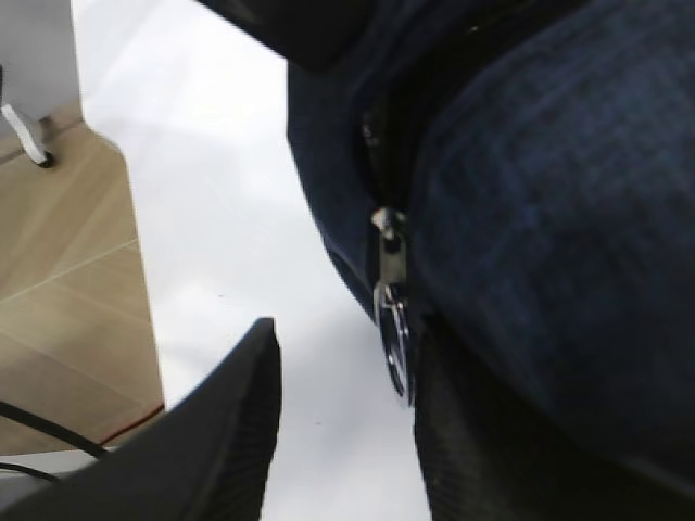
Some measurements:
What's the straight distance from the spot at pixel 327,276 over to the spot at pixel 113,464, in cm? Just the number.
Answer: 20.0
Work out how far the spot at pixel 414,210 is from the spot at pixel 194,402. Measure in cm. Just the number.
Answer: 5.0
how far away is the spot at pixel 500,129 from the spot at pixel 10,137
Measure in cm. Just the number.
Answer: 216.4
